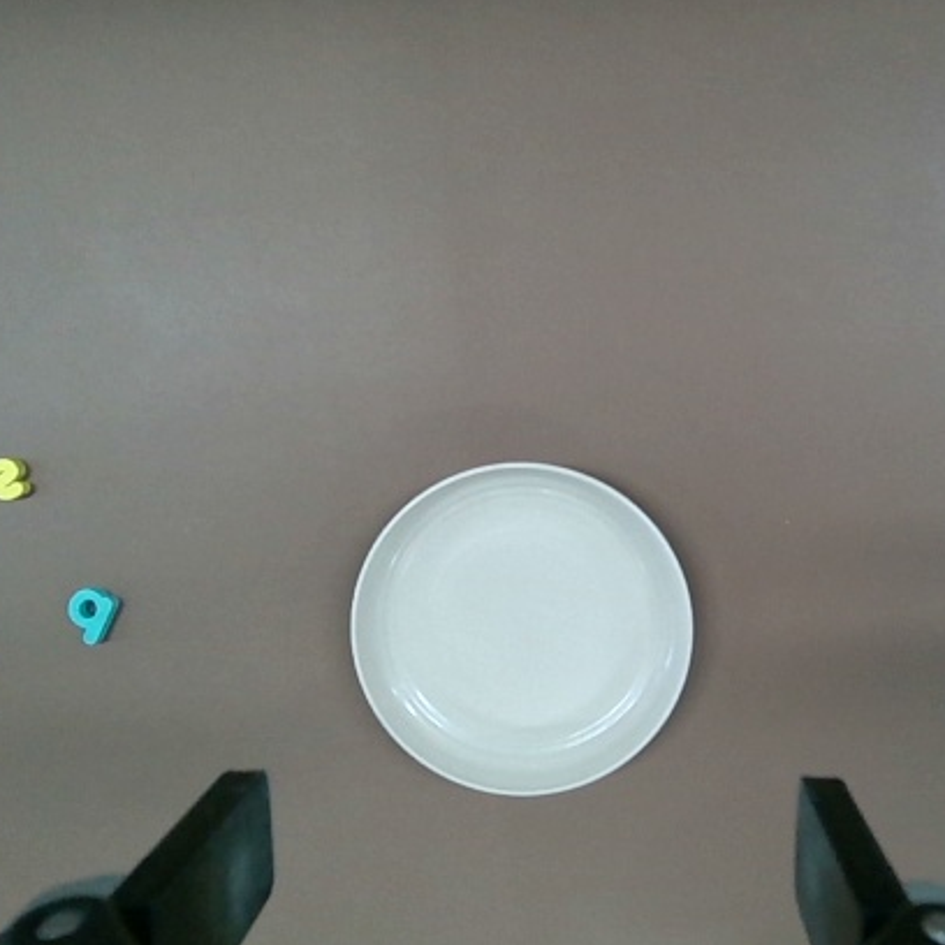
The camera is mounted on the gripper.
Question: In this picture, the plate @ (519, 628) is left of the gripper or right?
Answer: left

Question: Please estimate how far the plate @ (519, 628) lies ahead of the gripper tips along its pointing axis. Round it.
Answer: approx. 37 cm

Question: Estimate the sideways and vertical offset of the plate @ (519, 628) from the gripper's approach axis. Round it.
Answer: 3 cm to the left / 8 cm down

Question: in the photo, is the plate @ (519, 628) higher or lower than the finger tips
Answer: higher

